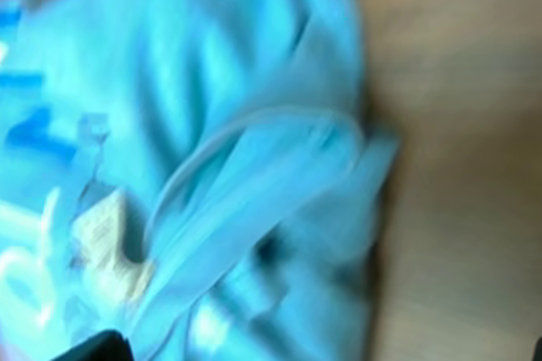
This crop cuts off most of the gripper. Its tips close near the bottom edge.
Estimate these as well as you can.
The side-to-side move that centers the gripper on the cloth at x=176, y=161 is 0.061 metres to the left.
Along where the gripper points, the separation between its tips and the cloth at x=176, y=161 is 0.106 metres.
